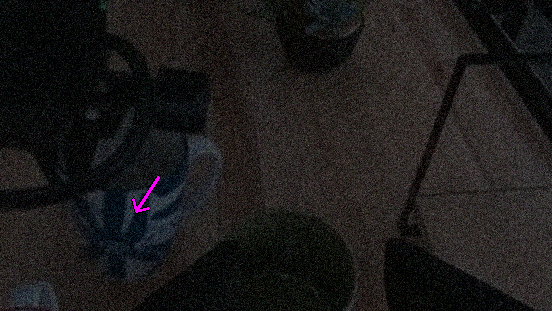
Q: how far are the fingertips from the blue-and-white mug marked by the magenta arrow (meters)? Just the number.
0.217
